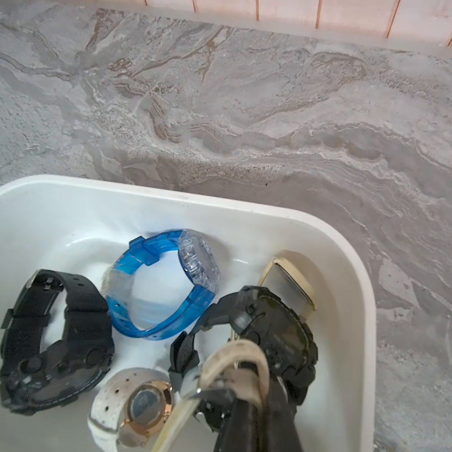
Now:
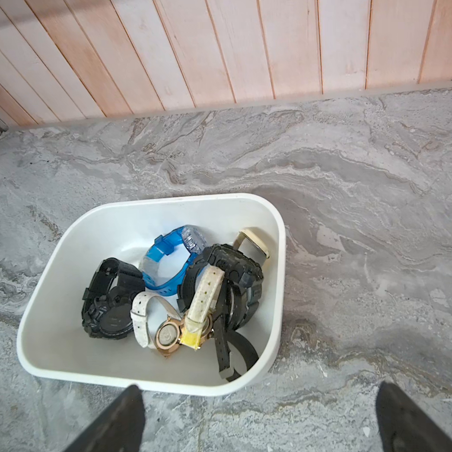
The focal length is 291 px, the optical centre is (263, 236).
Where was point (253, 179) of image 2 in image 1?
[286, 160]
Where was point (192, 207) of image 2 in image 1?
[200, 210]
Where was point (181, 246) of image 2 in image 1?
[172, 257]
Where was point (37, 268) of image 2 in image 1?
out of view
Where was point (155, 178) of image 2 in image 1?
[130, 122]
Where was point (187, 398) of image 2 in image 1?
out of view
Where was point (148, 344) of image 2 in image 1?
[119, 446]
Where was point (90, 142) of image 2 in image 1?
[21, 32]
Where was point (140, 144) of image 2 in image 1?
[107, 57]
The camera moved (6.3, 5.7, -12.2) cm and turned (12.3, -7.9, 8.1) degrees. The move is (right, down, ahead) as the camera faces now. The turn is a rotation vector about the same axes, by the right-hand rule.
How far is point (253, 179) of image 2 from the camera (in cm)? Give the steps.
Match in image 1: (286, 160)
Lens distortion: small, but non-square pixels can throw off triangulation
Depth by eye: about 38.1 cm
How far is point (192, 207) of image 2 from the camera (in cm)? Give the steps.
Match in image 1: (200, 210)
Lens distortion: small
Corrected for the turn = (200, 210) rotated by (-12.3, 7.9, -8.1) degrees = (242, 279)
Disparity in y = 279 - 207 = 72 px
Pixels from centre = 279 - 236 = 43 px
Depth = (focal length * move down - pixels from centre * move ahead) / disparity = (291 * 5.7 - 43 * (-12.2)) / 72 = (1658.7 - (-524.6)) / 72 = 2183.3 / 72 = 30.3 cm
